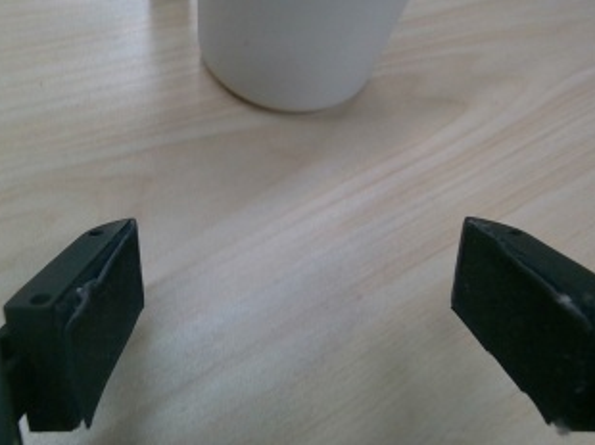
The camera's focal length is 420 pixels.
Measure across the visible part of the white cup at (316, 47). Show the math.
Real span ≈ 6.4 cm
Opposite edges: (200, 47), (384, 47)
Span in the image = 384 - 200 = 184 px
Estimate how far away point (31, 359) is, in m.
0.063
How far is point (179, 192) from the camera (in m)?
0.133
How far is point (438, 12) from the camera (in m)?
0.204
